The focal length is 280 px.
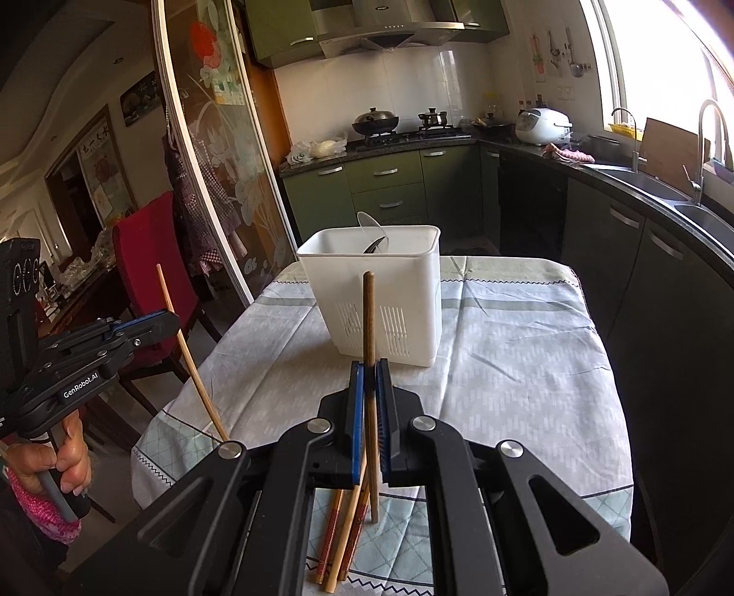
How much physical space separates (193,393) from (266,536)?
1.376 feet

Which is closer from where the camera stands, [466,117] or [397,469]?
[397,469]

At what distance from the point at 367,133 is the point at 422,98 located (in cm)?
61.3

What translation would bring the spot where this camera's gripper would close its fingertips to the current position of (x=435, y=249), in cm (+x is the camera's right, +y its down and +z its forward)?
(6.2, -8.4, 11.7)

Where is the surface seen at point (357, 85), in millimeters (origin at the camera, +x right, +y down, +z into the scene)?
(-55, -1640, 1678)

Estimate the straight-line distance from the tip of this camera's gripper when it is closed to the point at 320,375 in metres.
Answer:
0.243

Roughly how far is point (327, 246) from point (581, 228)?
0.971 metres

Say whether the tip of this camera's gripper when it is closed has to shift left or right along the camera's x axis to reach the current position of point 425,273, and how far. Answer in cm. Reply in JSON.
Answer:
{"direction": "right", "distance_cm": 5.3}

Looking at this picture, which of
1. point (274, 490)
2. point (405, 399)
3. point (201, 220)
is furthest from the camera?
point (201, 220)

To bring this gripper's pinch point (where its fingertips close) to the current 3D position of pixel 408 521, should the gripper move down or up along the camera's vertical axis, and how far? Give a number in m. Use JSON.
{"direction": "down", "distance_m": 0.158}

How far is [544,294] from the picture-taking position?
38.6cm

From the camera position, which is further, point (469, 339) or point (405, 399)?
point (469, 339)

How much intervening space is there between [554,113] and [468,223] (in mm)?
998

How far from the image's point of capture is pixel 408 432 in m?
0.078

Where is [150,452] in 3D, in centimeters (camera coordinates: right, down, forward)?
(-31.2, 21.8, 27.9)

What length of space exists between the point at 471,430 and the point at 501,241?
5.254 ft

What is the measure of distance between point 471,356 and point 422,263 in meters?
0.159

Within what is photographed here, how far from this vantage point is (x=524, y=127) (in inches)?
44.14

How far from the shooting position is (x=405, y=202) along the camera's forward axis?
68.39 inches

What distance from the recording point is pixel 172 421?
0.322 meters

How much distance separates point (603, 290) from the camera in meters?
0.724

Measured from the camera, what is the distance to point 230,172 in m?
1.031

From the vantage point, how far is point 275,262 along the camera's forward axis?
1.437 meters

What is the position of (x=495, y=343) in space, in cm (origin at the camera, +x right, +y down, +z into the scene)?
(16.8, 5.3, 33.6)

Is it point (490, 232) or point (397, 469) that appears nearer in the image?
point (397, 469)

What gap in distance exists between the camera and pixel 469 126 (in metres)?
1.744

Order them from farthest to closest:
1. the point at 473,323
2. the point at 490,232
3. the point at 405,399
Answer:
the point at 490,232 → the point at 473,323 → the point at 405,399
